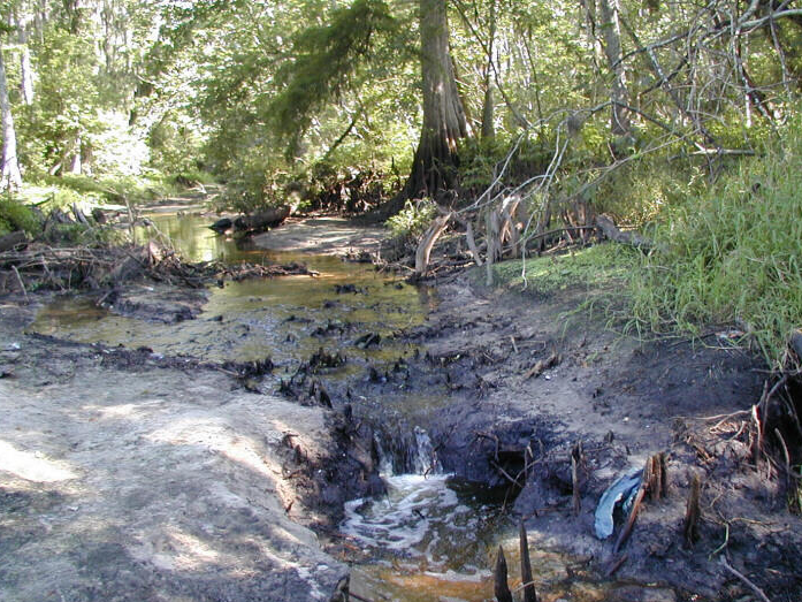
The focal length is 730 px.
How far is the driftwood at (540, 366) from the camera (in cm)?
655.5
